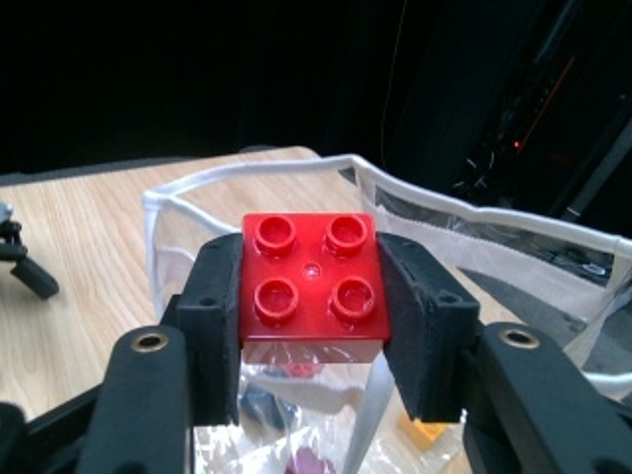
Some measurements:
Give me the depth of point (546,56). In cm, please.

182.8

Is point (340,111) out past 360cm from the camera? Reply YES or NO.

NO

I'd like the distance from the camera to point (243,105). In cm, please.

157.8

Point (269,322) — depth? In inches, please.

3.6

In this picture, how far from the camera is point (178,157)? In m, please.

1.581

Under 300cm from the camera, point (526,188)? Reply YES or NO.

YES

